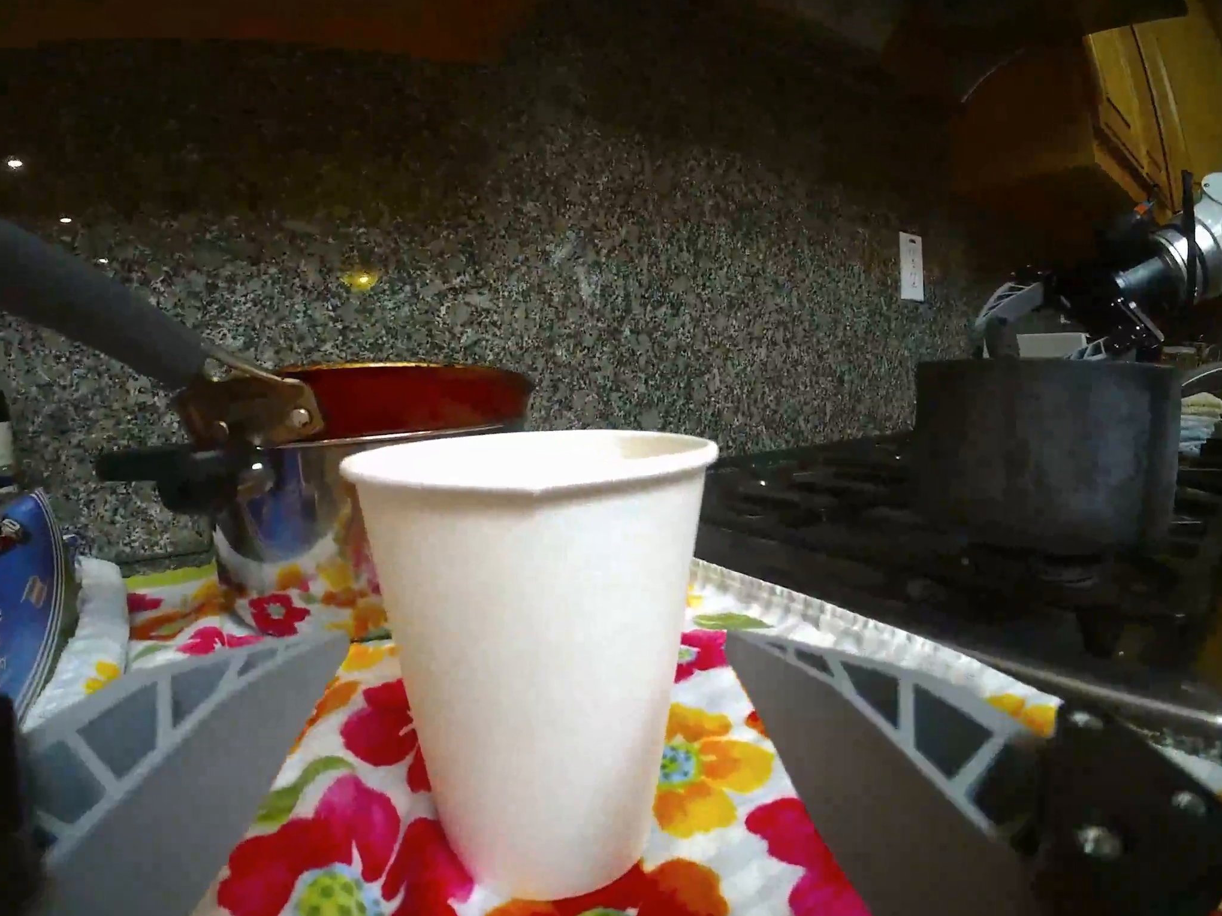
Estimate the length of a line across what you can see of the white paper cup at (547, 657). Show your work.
True span ≈ 12.6 cm
Endpoints: (528, 433), (568, 897)
Apparent span = √((568 - 528)² + (897 - 433)²) = 466 px
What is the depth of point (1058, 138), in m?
0.75
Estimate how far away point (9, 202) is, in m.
0.38
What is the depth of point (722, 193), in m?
0.71
